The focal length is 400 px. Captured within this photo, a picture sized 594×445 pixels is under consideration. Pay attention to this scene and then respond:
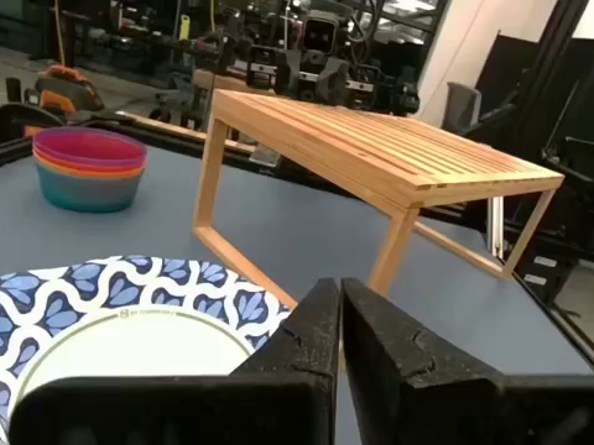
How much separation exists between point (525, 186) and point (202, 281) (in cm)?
36.0

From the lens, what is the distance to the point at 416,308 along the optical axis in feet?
1.514

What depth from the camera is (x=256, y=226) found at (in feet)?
1.786

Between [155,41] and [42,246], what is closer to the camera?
[42,246]

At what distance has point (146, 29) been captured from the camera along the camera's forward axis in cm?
437.8

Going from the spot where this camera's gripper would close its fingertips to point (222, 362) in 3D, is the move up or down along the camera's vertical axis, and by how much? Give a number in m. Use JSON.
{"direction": "down", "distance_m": 0.072}

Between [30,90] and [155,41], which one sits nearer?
[30,90]

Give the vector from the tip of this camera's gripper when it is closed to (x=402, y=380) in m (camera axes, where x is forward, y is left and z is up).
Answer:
(-0.050, -0.004, -0.003)

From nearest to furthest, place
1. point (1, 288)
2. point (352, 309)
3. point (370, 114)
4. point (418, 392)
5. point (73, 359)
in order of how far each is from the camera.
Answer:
point (418, 392) < point (352, 309) < point (1, 288) < point (73, 359) < point (370, 114)

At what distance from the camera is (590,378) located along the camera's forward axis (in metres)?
0.035

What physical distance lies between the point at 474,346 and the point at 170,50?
543.6 centimetres

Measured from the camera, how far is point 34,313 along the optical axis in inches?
8.96

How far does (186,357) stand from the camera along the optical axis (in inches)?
10.52

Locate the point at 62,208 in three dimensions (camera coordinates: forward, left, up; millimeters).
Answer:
(455, 266, 16)

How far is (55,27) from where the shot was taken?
15.684 feet

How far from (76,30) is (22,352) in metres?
5.315

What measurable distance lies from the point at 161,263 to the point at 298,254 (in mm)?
239

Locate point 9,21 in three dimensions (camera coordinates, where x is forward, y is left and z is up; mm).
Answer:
(4783, 3422, 2391)

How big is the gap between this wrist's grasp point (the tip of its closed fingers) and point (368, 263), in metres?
0.433

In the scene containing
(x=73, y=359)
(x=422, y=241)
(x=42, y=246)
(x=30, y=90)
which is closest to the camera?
(x=73, y=359)

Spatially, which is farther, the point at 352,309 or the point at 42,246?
the point at 42,246

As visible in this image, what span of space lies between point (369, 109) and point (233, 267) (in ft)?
1.028

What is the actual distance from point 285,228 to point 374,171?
0.960 feet

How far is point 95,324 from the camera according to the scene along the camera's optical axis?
25.8 centimetres

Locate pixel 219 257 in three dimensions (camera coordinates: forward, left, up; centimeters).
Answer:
(44.4, 8.5, -3.9)

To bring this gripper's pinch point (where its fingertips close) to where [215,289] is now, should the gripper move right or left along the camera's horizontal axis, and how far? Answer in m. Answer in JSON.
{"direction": "left", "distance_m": 0.069}

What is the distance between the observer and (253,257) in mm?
464
